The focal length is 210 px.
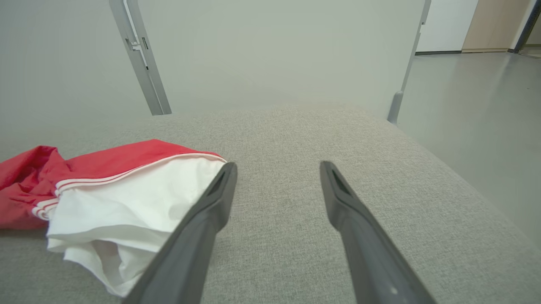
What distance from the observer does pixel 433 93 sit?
2016 mm

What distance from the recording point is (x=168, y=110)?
2.613 ft

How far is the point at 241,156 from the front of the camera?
0.309 metres

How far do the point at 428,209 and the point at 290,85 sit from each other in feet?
2.206

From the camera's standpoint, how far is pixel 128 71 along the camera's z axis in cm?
70.3

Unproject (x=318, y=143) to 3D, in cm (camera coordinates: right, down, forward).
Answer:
(7.7, -1.3, 33.5)

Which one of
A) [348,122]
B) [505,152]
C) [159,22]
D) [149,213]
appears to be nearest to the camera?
[149,213]

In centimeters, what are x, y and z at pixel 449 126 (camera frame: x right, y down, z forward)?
(131.1, -18.1, 148.6)

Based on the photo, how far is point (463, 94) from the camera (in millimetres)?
1952

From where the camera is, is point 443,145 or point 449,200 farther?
point 443,145

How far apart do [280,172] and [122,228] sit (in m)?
0.179

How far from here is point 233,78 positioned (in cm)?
76.9

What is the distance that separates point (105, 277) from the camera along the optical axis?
6.24 inches

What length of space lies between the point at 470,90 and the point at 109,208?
9.543 ft

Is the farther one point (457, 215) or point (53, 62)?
point (53, 62)

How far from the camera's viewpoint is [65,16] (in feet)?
1.942

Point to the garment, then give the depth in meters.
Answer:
(127, 194), 0.185 meters

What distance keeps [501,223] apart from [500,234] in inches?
0.77
